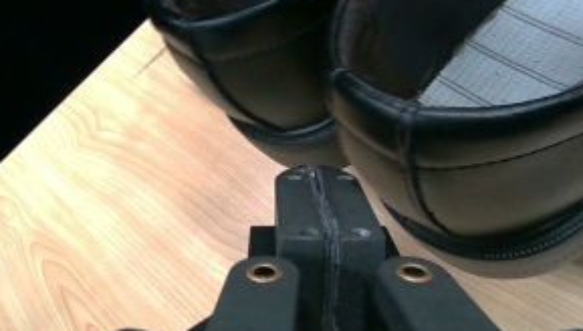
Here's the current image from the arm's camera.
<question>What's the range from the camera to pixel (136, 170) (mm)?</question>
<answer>387 mm</answer>
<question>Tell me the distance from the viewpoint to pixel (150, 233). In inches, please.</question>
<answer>13.4 in</answer>
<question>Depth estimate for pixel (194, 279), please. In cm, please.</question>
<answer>30.4 cm</answer>
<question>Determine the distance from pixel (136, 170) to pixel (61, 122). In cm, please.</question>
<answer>15.1 cm</answer>
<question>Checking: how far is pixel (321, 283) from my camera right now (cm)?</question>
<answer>8.3 cm</answer>
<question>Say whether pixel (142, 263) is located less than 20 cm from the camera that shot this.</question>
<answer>no</answer>
